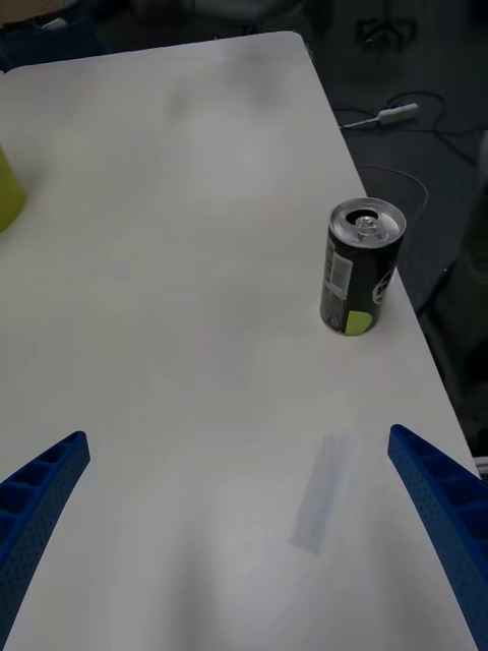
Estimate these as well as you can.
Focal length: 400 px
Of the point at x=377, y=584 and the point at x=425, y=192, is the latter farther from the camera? yes
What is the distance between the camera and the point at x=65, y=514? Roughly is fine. ~280 mm
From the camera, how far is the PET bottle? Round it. I can't tell, because I don't see any PET bottle.
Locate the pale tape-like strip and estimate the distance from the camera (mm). x=325, y=488, 274 mm
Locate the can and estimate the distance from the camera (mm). x=361, y=271, 281 mm
